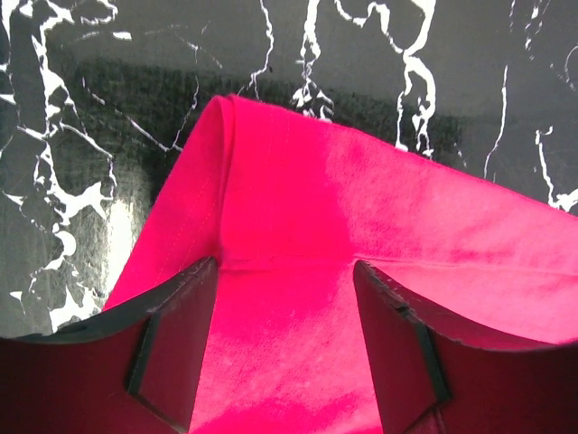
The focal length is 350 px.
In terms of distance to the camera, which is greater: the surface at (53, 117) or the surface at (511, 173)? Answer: The surface at (511, 173).
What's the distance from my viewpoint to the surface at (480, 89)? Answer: 6.6 inches.
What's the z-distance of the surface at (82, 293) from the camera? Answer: 5.7 inches.
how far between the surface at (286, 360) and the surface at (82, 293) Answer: 3.8 inches.
